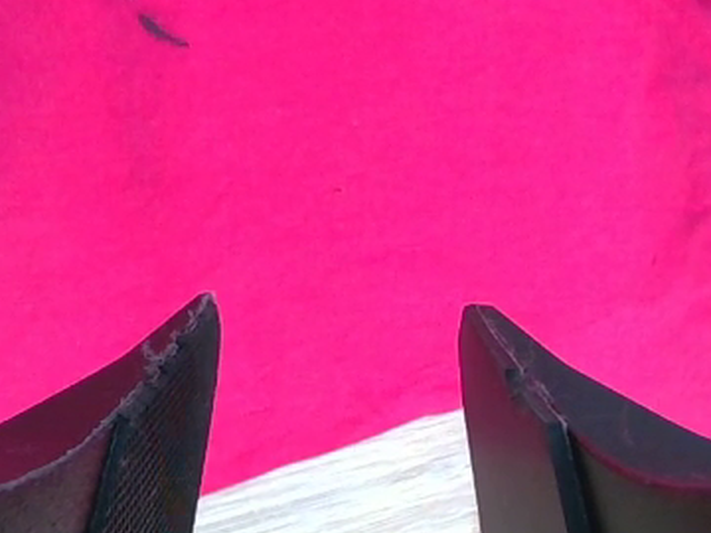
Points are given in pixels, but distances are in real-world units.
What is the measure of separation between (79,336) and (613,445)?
0.737 ft

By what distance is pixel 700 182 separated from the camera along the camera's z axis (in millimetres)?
393

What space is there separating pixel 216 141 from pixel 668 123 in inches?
8.97

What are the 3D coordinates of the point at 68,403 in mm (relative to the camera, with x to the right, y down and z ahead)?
(-35, 17, 96)

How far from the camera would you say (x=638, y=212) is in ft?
1.239

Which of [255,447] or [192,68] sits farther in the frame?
[255,447]

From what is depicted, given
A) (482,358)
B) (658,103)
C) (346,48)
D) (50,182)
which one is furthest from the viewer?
(658,103)

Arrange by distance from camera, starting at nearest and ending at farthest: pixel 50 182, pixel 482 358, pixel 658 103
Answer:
pixel 482 358 → pixel 50 182 → pixel 658 103

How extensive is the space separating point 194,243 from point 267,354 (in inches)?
2.11

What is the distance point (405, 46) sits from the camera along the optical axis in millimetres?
301

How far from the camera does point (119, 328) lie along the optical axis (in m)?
0.274

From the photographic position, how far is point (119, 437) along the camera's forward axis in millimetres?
86

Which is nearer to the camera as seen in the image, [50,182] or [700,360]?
[50,182]

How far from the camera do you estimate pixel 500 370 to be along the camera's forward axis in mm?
109

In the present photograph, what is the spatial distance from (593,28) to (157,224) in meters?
0.211

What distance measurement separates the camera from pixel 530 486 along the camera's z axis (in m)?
0.093

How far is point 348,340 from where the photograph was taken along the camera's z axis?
12.51 inches

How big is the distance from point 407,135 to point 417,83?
0.068ft

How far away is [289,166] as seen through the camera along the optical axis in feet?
0.951

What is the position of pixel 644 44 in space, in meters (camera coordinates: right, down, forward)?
(0.136, -0.105, 0.357)

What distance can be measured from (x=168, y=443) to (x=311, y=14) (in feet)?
0.686

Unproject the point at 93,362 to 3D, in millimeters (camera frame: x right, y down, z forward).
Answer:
(-91, 33, 272)

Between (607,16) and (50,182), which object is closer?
(50,182)
